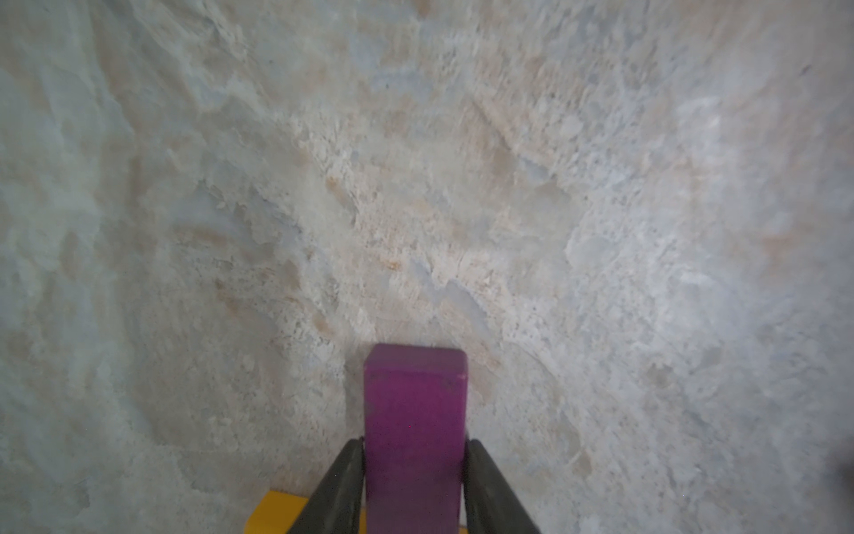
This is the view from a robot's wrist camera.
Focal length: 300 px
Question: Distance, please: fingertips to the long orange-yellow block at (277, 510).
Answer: 5.4 cm

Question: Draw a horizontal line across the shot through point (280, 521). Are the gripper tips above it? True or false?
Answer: True

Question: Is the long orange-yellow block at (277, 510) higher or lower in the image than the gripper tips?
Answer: Lower

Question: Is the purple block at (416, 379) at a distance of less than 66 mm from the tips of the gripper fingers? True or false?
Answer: True

